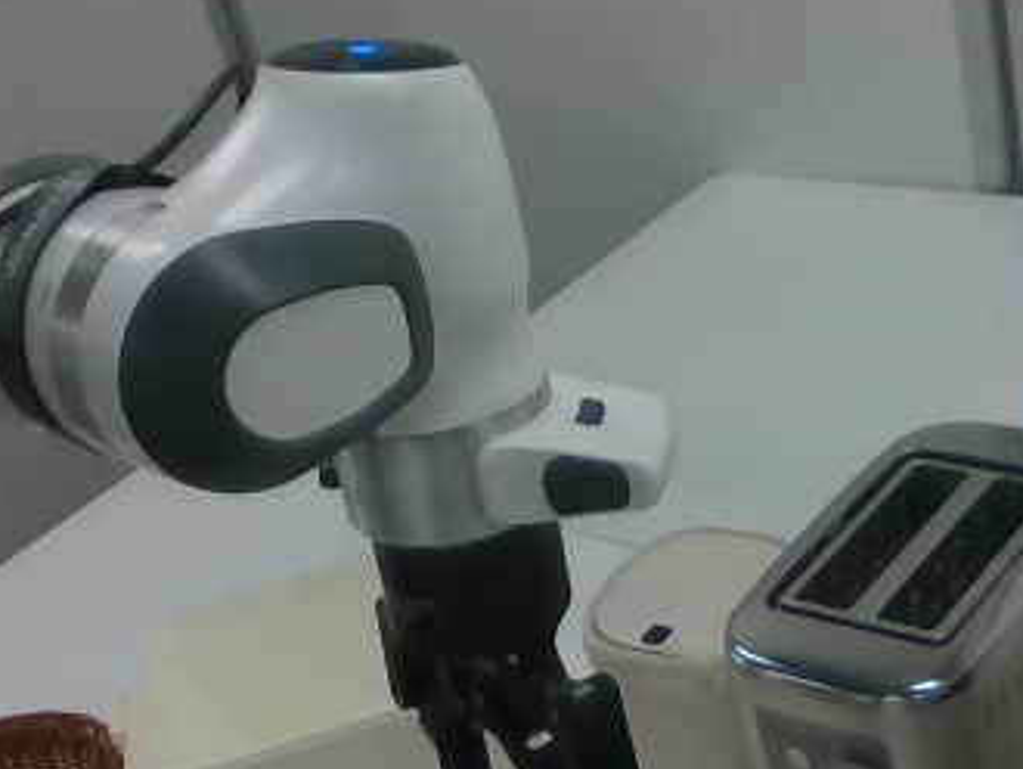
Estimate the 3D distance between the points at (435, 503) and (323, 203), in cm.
12.6
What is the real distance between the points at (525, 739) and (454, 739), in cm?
7.6
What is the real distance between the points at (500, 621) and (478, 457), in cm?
7.3
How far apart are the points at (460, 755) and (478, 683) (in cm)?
8.8
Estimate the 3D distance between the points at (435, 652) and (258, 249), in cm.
19.6
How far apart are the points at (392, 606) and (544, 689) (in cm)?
6.9
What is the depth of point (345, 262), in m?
0.617
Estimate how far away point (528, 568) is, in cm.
73.0
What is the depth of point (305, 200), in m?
0.621
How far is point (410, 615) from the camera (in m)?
0.736
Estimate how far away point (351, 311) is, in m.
0.617
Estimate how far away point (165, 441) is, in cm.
60.5
